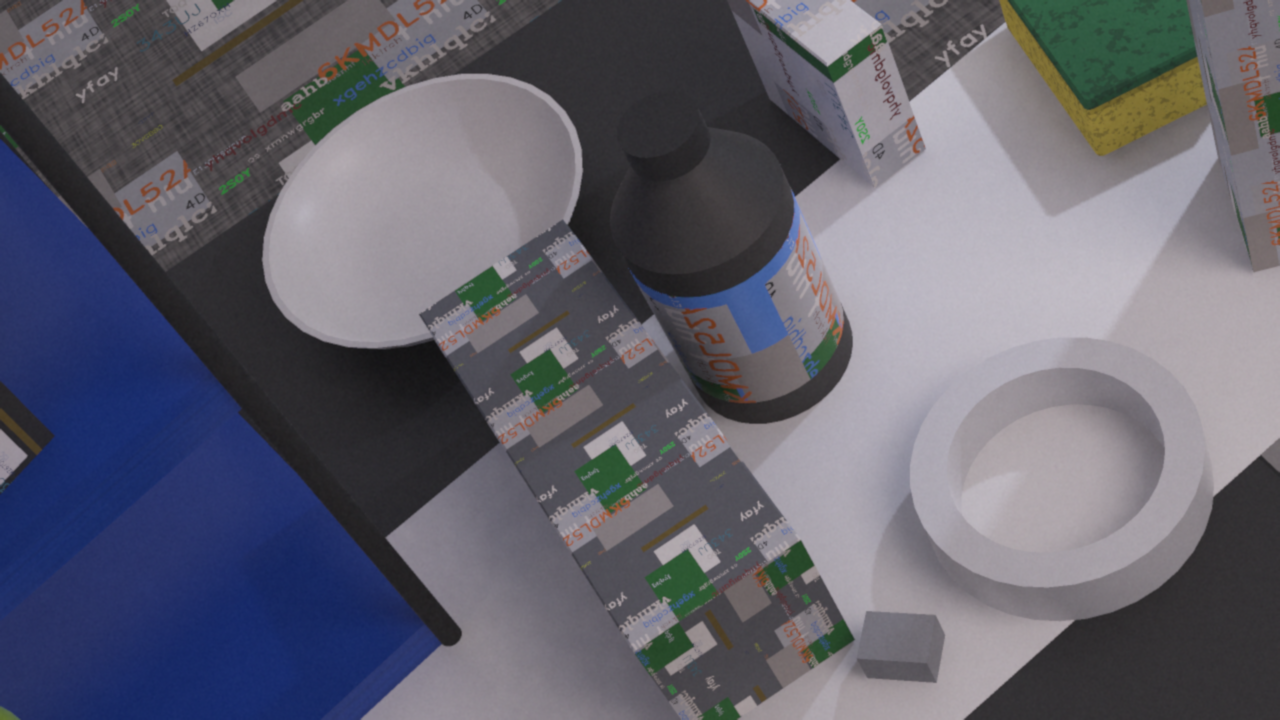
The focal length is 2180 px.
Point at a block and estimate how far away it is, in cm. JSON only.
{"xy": [901, 646], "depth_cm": 74.7}
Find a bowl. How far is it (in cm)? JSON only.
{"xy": [416, 205], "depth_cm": 96.7}
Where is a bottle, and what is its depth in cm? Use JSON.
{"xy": [727, 263], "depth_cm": 76.4}
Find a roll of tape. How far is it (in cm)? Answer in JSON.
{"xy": [1099, 563], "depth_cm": 72.9}
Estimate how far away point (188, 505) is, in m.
0.892
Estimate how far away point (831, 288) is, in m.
0.825
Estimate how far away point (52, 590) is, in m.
0.890
